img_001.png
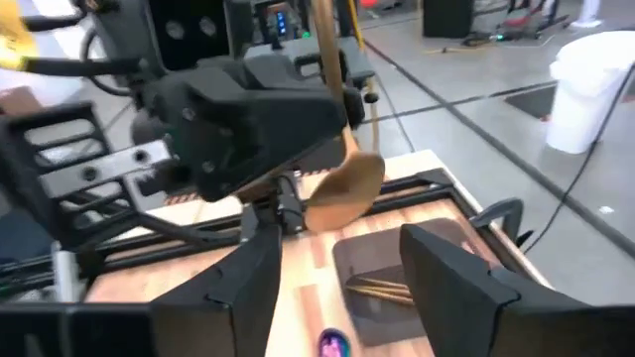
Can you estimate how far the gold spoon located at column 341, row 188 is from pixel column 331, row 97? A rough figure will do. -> 4 centimeters
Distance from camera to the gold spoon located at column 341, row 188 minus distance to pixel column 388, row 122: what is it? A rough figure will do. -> -266 centimeters
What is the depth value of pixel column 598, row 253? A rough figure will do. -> 144 centimeters
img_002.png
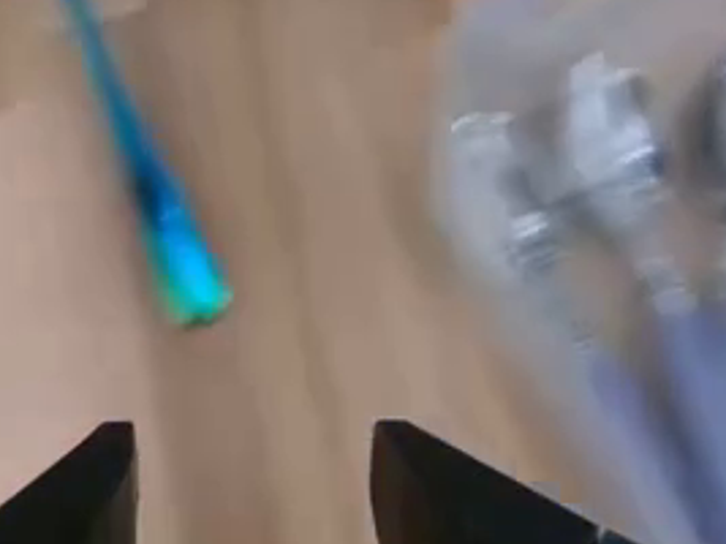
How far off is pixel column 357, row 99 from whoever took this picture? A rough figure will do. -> 30 centimeters
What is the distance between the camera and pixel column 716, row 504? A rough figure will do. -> 26 centimeters
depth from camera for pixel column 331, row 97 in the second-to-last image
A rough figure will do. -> 12 centimeters
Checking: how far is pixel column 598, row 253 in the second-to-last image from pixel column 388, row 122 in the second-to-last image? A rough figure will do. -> 172 centimeters
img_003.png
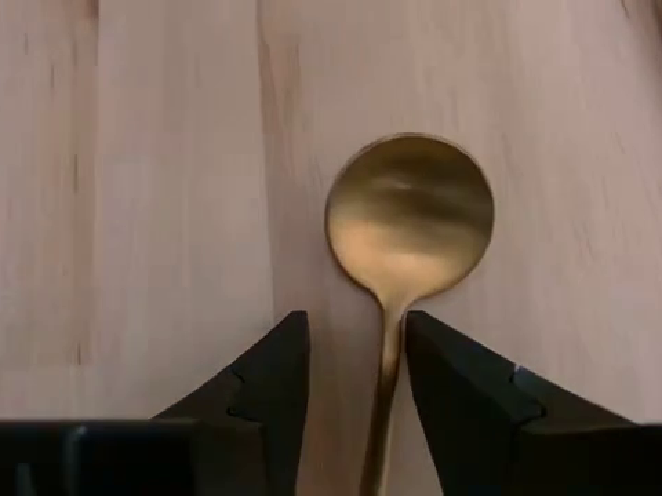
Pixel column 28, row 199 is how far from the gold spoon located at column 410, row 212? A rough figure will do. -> 9 centimeters
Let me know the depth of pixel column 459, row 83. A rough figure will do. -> 11 centimeters
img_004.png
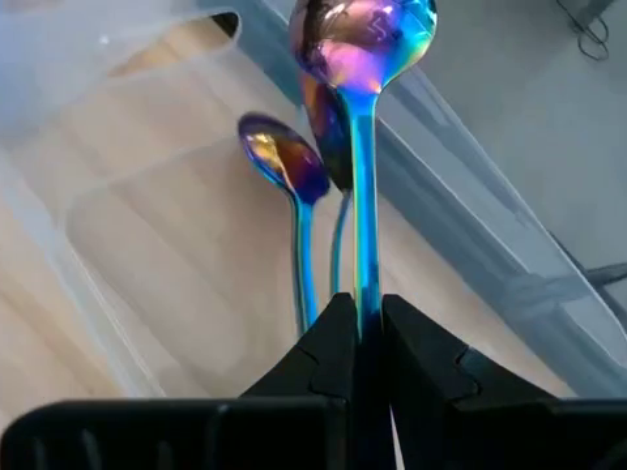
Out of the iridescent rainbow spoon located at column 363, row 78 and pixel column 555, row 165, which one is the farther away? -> Pixel column 555, row 165
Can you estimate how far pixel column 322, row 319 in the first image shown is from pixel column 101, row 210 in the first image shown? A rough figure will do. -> 41 centimeters
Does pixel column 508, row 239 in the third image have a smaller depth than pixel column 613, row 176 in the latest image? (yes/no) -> Yes
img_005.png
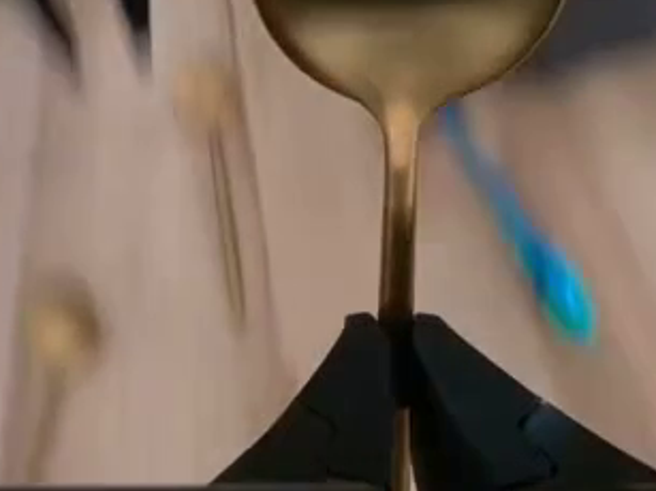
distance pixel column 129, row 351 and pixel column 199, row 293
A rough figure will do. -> 4 centimeters
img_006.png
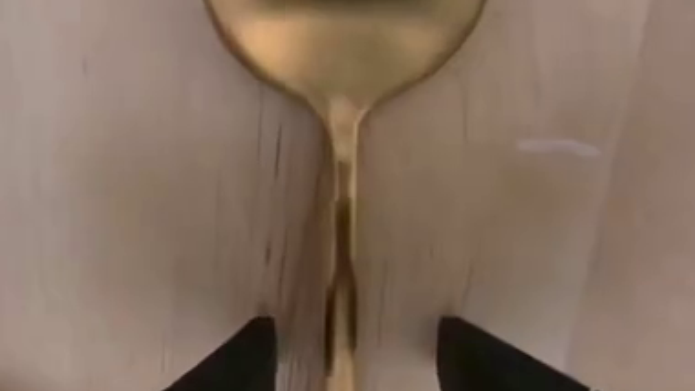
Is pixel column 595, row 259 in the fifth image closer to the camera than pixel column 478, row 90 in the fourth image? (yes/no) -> Yes
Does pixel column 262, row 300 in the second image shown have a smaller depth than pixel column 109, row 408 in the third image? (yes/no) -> No
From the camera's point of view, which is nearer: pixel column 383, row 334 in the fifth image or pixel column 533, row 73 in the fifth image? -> Pixel column 383, row 334 in the fifth image
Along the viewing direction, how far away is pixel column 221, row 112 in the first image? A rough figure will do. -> 14 centimeters
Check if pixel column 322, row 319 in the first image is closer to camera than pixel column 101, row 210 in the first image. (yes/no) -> No
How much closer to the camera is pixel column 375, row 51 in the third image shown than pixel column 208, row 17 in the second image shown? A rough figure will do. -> 18 centimeters
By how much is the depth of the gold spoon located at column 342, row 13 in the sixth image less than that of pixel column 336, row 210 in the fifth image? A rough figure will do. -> 28 centimeters
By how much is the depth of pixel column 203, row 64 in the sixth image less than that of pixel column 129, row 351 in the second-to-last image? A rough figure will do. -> 25 centimeters
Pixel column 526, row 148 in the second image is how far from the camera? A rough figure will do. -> 30 centimeters
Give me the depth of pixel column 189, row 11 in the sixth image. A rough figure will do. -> 9 centimeters
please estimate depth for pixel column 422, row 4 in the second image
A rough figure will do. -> 31 centimeters
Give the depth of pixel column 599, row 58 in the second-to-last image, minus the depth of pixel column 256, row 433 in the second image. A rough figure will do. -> 12 centimeters
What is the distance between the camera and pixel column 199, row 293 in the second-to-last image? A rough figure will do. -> 35 centimeters
